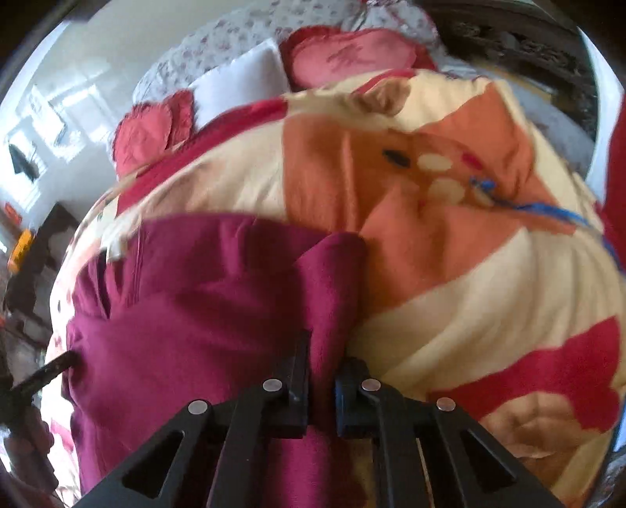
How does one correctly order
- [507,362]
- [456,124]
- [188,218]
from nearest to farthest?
[507,362]
[188,218]
[456,124]

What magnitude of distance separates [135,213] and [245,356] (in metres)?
0.229

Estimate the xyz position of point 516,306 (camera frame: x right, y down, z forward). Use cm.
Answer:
(9.6, 1.5, 8.4)

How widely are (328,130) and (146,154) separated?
64.7cm

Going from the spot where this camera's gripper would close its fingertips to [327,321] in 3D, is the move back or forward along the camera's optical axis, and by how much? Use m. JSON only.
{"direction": "back", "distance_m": 0.025}

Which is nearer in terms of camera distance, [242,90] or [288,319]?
[288,319]

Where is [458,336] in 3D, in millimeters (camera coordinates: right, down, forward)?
(61, 26, 87)

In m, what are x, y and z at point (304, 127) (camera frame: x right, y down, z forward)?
(-0.008, -0.133, 0.189)

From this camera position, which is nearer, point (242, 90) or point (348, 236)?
point (348, 236)

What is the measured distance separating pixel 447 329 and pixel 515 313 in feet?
0.126

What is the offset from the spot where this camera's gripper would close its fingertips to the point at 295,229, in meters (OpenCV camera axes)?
(-0.013, -0.065, 0.021)

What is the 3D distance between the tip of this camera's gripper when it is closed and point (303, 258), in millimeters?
46

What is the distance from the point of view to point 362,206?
0.148m

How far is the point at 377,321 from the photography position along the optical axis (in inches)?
4.44

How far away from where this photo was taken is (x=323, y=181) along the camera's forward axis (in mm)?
156

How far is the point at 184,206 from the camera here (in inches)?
7.34

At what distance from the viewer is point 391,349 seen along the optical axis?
0.338 ft

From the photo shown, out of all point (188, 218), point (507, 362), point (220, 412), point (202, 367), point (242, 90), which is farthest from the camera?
point (242, 90)

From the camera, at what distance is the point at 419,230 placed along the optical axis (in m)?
0.129

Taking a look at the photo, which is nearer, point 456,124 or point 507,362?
point 507,362

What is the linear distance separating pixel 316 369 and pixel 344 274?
0.154ft

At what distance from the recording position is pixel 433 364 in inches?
3.54

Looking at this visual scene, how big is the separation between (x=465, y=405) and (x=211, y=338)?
5.49 inches

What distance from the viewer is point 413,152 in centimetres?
22.1

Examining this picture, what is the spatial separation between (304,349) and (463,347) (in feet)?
0.227

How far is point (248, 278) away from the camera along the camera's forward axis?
133mm

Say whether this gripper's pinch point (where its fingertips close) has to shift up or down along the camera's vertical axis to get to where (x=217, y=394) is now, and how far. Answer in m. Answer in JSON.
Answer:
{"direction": "down", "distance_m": 0.026}
